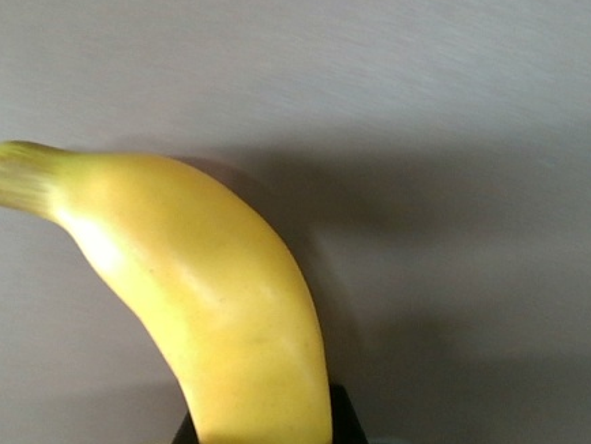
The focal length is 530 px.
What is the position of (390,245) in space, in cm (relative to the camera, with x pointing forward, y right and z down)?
(14.0, 2.5, 0.6)

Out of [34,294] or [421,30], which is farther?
[34,294]

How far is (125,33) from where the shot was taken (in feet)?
0.461

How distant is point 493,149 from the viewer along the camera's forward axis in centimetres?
12.9

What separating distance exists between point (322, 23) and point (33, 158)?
2.98 inches

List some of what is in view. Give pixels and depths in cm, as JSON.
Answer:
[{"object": "banana", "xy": [209, 294], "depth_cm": 11.2}]

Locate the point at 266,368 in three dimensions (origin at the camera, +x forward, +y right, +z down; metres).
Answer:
(0.113, -0.006, 0.031)

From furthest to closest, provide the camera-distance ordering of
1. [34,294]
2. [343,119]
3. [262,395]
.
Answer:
[34,294] > [343,119] > [262,395]

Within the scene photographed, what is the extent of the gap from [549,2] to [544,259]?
0.203 feet

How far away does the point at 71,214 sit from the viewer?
4.60 inches

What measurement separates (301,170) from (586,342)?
0.087 metres

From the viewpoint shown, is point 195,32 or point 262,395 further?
point 195,32

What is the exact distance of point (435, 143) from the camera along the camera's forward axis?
0.430 feet

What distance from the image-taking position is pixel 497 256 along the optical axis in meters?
0.135

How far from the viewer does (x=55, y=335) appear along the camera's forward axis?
165 millimetres

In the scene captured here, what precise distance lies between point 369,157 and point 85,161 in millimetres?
69

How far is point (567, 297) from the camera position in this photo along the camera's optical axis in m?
0.135

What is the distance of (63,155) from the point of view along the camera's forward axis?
0.122 metres
